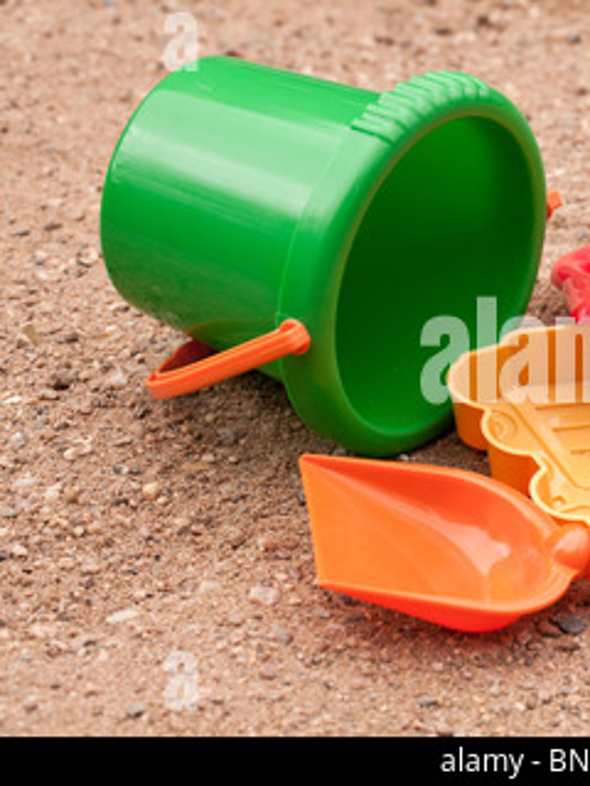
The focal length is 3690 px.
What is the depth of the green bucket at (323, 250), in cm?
165.1
